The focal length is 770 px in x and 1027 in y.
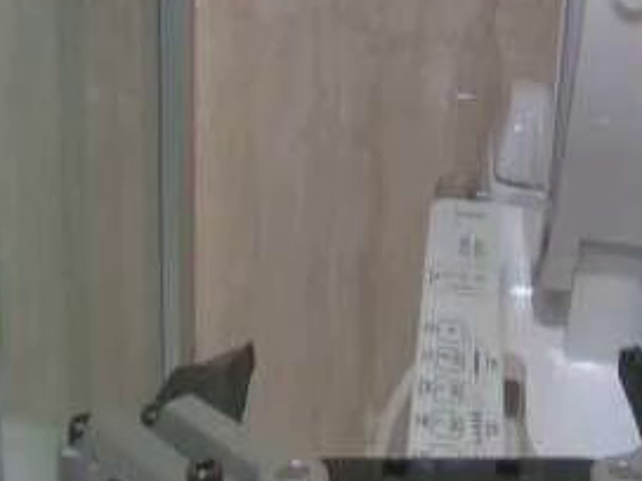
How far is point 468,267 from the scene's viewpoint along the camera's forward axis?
0.657 meters

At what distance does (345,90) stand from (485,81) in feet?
0.559

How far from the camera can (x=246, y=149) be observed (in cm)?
98.2

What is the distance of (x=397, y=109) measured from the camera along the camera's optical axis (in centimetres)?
93.4

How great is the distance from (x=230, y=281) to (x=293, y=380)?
0.416ft

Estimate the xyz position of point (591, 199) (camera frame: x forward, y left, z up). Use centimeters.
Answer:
(56.1, -20.2, 2.3)

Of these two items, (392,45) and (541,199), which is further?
(392,45)

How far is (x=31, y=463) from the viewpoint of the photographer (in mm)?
766

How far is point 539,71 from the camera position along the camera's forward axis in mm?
898

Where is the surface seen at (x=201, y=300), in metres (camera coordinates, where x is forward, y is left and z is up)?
(1.036, 0.152, -0.056)

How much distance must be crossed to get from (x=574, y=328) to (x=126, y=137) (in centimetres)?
54.5

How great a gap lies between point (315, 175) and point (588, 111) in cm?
48.2

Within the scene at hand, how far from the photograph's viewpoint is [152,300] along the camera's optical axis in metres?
0.984

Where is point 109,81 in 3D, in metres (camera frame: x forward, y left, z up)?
(0.878, 0.233, 0.135)

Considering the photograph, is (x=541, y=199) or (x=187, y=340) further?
(x=187, y=340)

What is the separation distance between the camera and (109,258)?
3.006 feet

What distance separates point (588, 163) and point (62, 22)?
504mm

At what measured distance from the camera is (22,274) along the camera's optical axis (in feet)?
2.402

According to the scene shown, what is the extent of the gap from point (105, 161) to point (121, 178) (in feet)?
0.121

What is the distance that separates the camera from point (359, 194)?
0.965 metres
